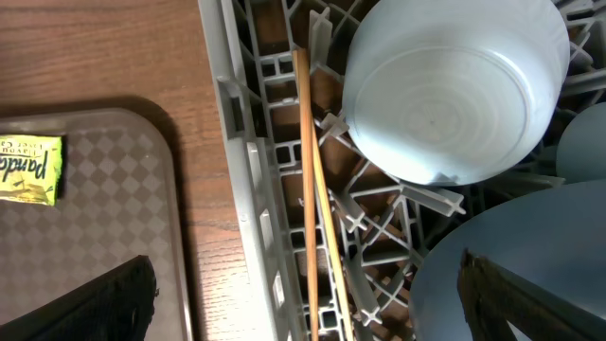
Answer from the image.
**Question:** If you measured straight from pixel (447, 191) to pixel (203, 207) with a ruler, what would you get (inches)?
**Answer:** 7.3 in

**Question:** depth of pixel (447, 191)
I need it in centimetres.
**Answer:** 17.4 cm

